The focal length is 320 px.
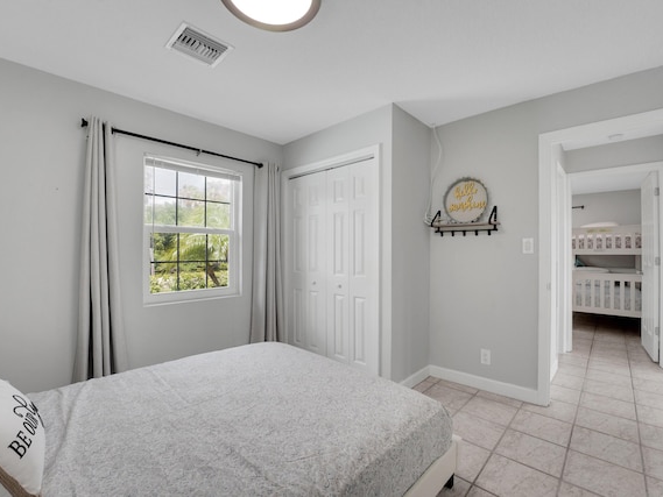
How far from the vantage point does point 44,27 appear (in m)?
1.79

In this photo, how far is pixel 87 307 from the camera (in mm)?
2290

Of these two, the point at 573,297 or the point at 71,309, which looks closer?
the point at 71,309

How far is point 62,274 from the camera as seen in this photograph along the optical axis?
228 centimetres

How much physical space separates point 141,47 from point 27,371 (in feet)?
7.21

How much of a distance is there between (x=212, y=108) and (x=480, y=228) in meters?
2.55

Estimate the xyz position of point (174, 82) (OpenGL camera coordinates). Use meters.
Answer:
(-1.13, 1.21, -2.35)

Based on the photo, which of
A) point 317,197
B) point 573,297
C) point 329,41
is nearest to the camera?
point 329,41

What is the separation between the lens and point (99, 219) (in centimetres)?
235

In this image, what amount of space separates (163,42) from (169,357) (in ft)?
7.79

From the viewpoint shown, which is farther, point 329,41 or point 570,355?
point 570,355

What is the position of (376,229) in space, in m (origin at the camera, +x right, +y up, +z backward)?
(0.40, 0.16, -2.74)

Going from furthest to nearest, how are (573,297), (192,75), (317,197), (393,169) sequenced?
(573,297) → (317,197) → (393,169) → (192,75)

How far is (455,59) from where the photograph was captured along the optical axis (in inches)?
80.0

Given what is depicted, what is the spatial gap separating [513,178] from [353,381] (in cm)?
212

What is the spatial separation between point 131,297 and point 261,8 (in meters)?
2.26

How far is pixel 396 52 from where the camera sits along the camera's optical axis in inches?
77.8

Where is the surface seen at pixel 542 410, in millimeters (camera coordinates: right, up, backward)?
(1613, -1236, -2411)

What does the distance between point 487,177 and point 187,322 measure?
2.97 meters

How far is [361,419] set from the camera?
1314mm

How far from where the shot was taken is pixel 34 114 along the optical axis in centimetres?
218

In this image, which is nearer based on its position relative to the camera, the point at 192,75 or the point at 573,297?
the point at 192,75

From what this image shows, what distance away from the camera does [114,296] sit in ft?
7.86
